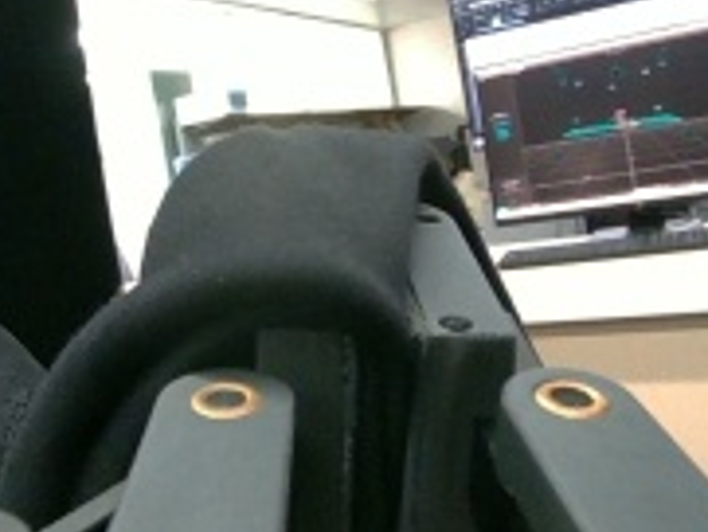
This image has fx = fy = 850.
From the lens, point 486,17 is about 191 in away.
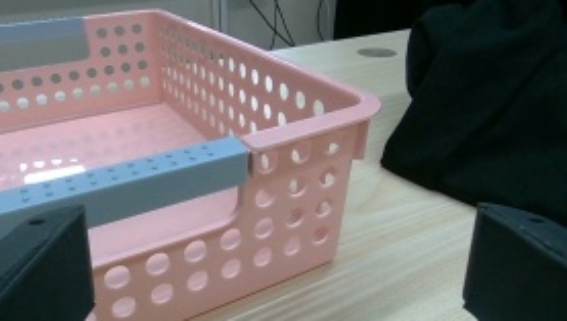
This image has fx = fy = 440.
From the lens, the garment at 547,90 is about 11 in away.
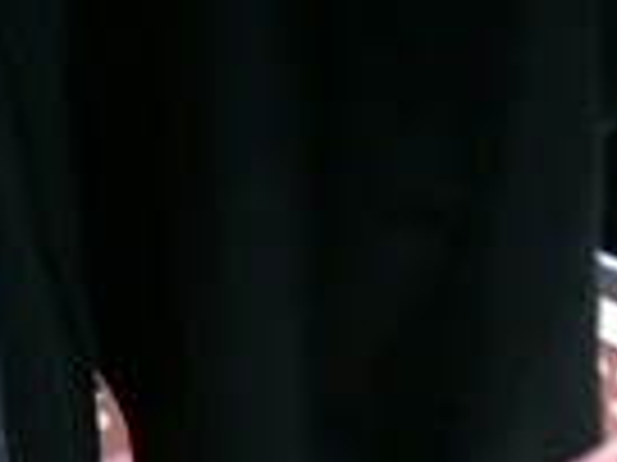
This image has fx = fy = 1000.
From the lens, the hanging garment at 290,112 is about 9 in away.
